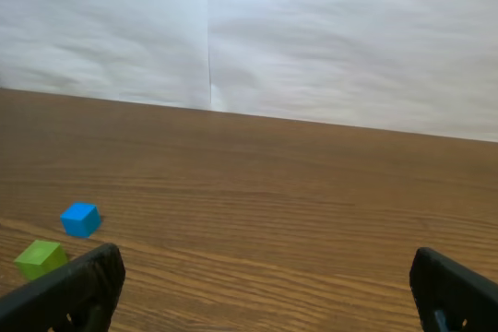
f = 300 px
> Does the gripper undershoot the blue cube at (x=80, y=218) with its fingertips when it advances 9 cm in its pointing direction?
yes
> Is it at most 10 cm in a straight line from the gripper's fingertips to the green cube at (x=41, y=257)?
no
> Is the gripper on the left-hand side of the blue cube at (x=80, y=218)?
no
